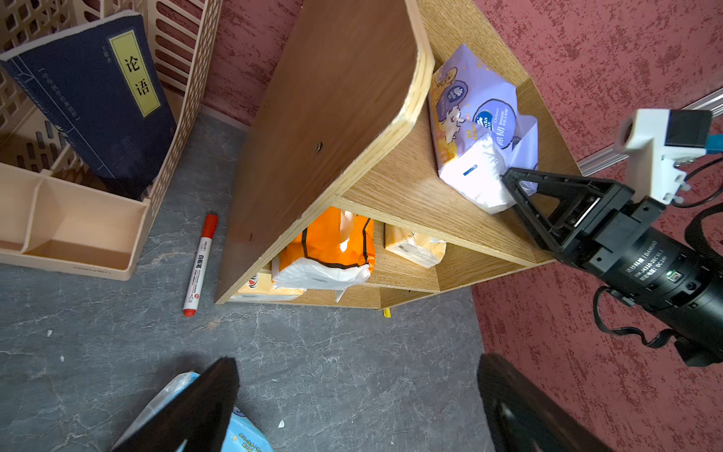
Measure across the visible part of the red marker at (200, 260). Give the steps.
True span ≈ 14.7 cm
Edge pixels: (188, 317), (212, 213)
Apparent span = √((212 - 188)² + (317 - 213)²) = 107 px
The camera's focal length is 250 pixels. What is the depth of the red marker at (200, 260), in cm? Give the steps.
Distance = focal length · true span / apparent span = 250 · 14.7 / 107 = 34.3 cm
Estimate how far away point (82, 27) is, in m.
0.245
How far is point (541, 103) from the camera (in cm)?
36.0
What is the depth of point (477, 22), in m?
0.310
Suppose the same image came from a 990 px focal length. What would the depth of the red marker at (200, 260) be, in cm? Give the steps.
Distance = focal length · true span / apparent span = 990 · 14.7 / 107 = 136.0 cm
